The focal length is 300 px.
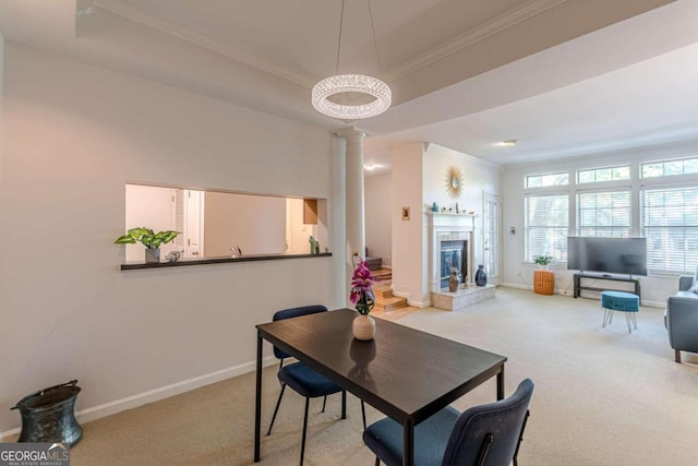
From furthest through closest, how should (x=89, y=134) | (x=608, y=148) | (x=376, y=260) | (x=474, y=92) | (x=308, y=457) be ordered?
1. (x=376, y=260)
2. (x=608, y=148)
3. (x=474, y=92)
4. (x=89, y=134)
5. (x=308, y=457)

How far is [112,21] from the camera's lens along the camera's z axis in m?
2.00

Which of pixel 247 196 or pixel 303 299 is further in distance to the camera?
pixel 247 196

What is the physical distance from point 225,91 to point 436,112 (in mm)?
2006

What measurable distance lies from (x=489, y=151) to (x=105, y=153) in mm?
5964

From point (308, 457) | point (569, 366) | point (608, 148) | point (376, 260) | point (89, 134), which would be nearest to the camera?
point (308, 457)

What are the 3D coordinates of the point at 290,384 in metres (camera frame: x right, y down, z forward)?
(-0.36, 0.95, 1.88)

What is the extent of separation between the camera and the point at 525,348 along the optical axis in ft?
11.8

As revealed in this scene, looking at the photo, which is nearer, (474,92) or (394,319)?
(474,92)

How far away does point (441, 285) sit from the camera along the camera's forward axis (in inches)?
226

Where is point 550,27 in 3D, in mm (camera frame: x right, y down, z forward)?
(1294, -1319, 1938)

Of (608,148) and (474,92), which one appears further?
(608,148)

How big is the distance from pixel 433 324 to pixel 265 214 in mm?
2990

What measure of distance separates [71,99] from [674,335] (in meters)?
5.85

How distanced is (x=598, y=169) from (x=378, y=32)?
6186mm

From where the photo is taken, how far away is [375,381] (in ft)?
4.01

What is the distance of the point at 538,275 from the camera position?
6535 millimetres

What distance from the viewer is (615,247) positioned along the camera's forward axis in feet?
18.6

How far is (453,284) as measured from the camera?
18.2 ft

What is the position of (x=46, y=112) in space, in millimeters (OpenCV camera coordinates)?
(-2052, -813, 2043)

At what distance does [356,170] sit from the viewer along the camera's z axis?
375 cm

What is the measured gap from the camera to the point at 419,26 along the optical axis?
2221mm

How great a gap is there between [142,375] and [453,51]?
3596 mm
